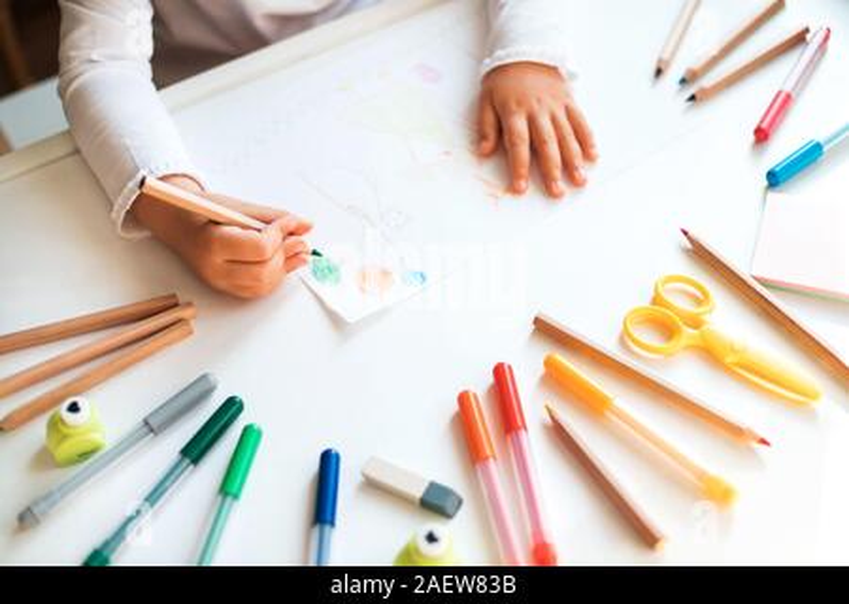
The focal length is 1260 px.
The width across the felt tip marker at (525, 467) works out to 1.2 cm.
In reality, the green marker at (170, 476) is 0.8 cm wide.
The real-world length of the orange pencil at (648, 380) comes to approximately 16.8 cm.
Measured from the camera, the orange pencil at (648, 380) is 79.2 cm away.
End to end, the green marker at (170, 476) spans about 13.4 cm.
